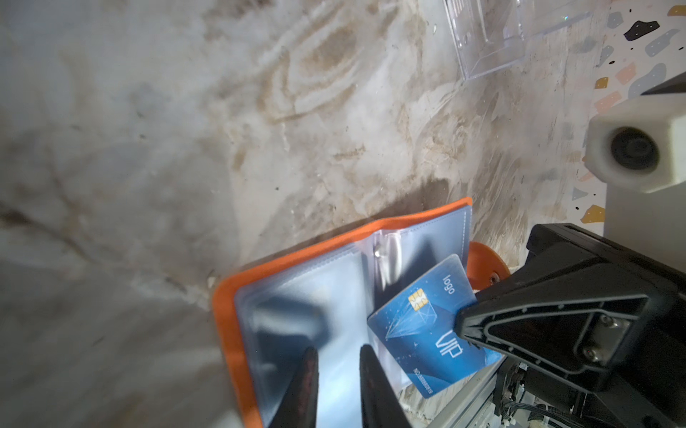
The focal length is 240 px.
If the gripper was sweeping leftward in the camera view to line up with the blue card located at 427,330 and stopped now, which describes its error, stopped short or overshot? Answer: Overshot
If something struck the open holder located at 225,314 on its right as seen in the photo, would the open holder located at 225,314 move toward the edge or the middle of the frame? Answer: The edge
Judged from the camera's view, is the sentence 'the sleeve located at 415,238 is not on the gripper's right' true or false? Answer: False
